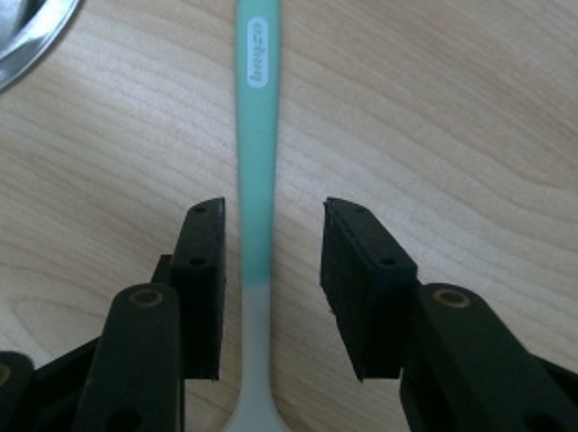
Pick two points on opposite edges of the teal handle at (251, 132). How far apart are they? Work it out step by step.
Physical size ≈ 1.3 cm
Edges: (238, 132), (276, 132)
Size in the image = 276 - 238 = 38 px
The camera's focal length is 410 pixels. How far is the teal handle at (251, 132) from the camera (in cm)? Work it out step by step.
Distance = focal length · physical size / size in the image = 410 · 1.3 / 38 = 14.0 cm
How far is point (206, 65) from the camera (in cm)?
14.4
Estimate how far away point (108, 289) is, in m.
0.140
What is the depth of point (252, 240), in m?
0.139
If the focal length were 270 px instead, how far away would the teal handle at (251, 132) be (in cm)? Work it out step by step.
Distance = focal length · physical size / size in the image = 270 · 1.3 / 38 = 9.2 cm
